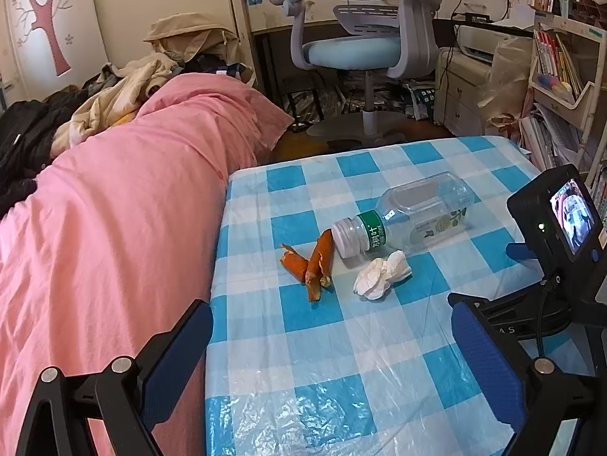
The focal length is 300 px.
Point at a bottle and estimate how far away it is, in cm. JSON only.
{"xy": [414, 215], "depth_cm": 28.9}
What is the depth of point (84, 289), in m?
0.235
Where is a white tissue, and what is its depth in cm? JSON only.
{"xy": [374, 281], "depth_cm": 26.8}
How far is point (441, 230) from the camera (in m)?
0.312
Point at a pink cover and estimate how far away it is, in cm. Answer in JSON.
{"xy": [94, 266], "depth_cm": 25.8}
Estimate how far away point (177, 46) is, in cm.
85.0
